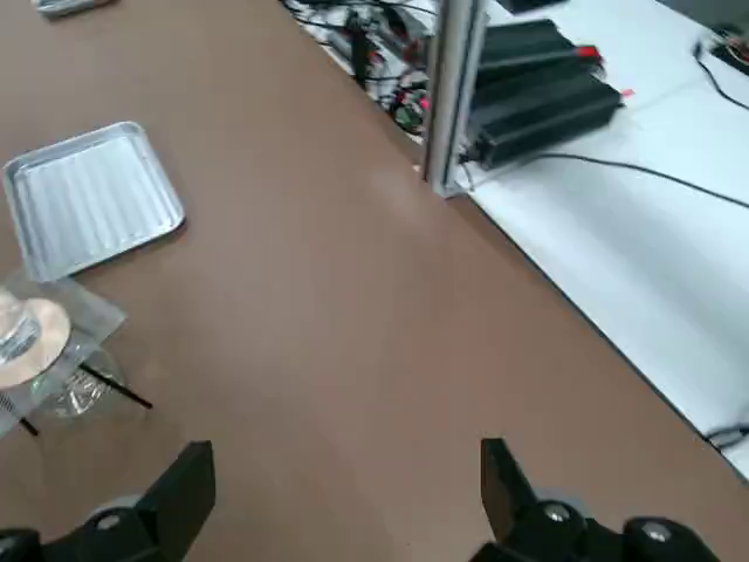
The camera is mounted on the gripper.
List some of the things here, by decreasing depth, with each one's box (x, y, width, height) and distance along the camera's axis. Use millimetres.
1. black power supply: [419, 19, 183, 69], 753 mm
2. black power supply: [467, 61, 154, 108], 674 mm
3. silver metal tray: [4, 122, 181, 160], 626 mm
4. round wooden disc: [0, 299, 71, 90], 398 mm

